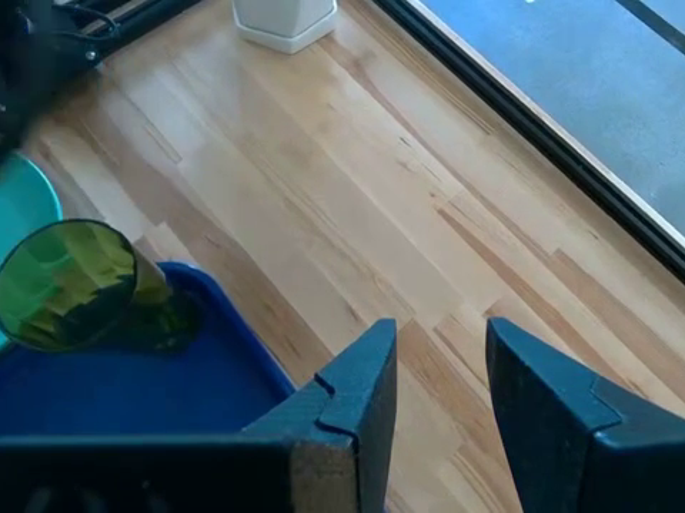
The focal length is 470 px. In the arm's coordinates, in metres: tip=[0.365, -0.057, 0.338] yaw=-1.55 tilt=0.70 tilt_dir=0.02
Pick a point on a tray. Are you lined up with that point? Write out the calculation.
Tray: pixel (201, 391)
Going straight down, the gripper lands at: (412, 401)
Gap right in the picture ~ -0.198 m
Gap up in the picture ~ 0.008 m
Picture right, in the arm's axes = (cos(yaw), sin(yaw)) = (cos(-1.55), sin(-1.55)) = (0.021, -1.000)
Picture up, in the arm's axes = (-sin(yaw), cos(yaw)) = (1.000, 0.021)
Move = gap right * picture right + gap up * picture up = -0.198 * (0.021, -1.000) + 0.008 * (1.000, 0.021) = (0.004, 0.198) m
Target = tip + move = (0.365, -0.057) + (0.004, 0.198) = (0.369, 0.141) m
Length of the move = sqrt(0.004**2 + 0.198**2) = 0.198 m
Lined up (within 0.02 m)? 0.198 >= 0.02, so no
